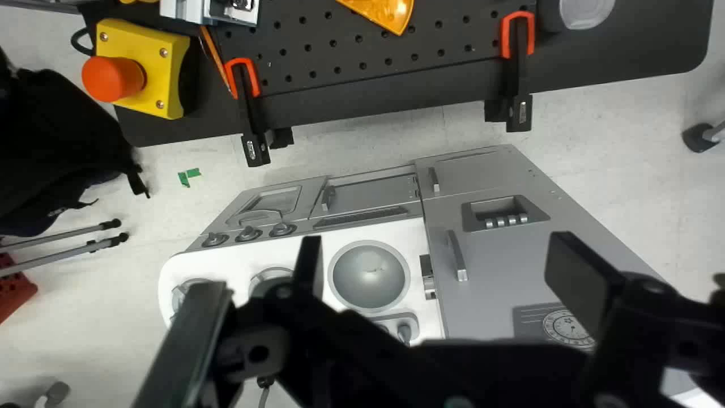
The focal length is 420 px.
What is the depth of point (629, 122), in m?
1.123
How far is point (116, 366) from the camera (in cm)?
158.5
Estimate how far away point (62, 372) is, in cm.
162.2
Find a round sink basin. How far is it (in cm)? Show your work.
Position in the image: (369, 275)
Edge pixels: (331, 263), (407, 288)
Size in pixels = √((407 - 331)² + (288 - 263)²) = 80 px
Physical size ≈ 16.2 cm
Depth = focal length · physical size / size in pixels = 420 · 16.2 / 80 = 85.0 cm
